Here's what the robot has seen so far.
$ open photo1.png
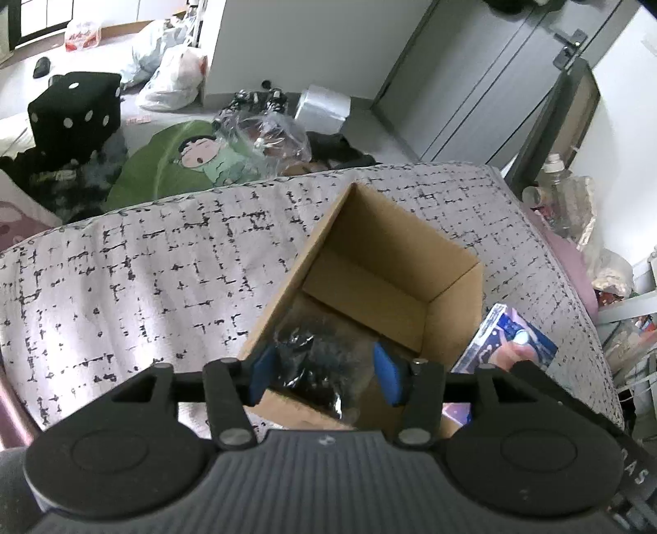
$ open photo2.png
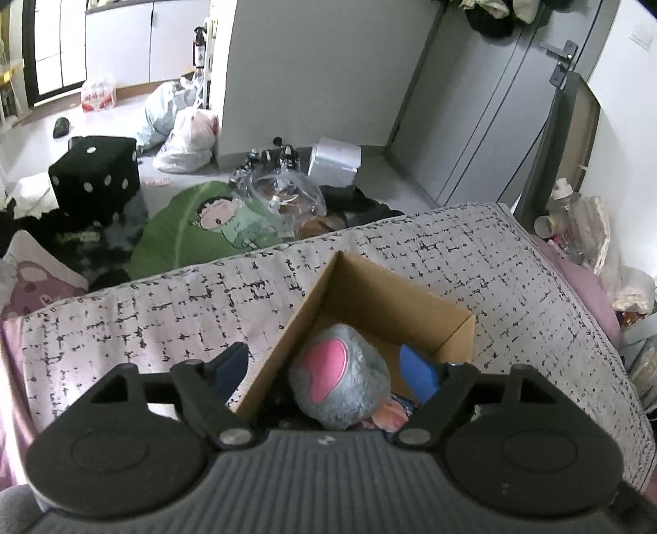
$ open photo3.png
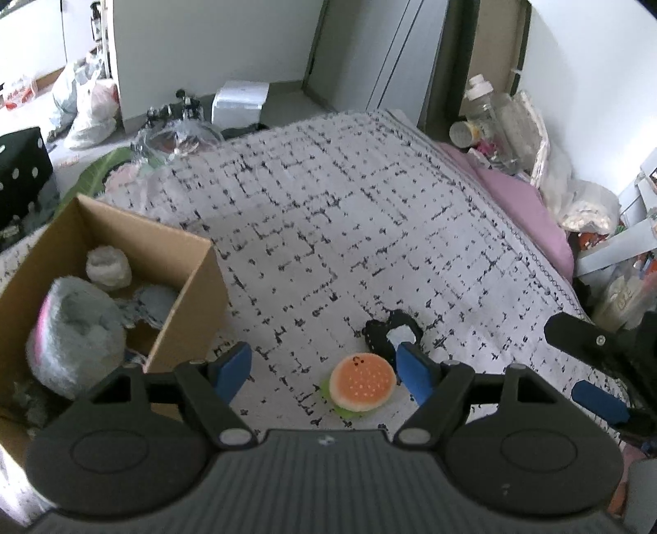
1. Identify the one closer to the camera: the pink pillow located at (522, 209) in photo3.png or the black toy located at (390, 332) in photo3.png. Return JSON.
{"answer": "black toy"}
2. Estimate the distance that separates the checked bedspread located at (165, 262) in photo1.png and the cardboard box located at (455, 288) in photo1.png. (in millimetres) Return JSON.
{"answer_mm": 293}
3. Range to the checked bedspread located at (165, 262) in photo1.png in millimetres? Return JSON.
{"answer_mm": 261}
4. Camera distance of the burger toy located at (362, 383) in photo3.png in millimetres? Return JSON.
{"answer_mm": 234}
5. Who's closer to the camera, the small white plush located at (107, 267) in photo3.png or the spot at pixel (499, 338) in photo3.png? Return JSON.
{"answer": "small white plush located at (107, 267) in photo3.png"}
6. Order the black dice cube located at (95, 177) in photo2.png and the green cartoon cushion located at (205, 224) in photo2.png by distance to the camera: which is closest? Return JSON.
{"answer": "black dice cube"}
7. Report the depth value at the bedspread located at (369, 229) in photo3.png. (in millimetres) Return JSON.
{"answer_mm": 357}
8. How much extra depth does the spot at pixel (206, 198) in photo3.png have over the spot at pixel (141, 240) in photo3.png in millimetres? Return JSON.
{"answer_mm": 115}
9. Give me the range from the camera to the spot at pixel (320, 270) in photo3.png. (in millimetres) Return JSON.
{"answer_mm": 317}
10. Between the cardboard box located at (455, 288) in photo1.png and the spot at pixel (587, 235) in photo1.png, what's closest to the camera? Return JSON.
{"answer": "cardboard box located at (455, 288) in photo1.png"}
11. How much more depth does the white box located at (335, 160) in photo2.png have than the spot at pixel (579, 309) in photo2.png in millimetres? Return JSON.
{"answer_mm": 767}
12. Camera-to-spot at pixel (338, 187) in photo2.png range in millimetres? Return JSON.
{"answer_mm": 1216}
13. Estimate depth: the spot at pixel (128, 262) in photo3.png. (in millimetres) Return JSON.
{"answer_mm": 242}
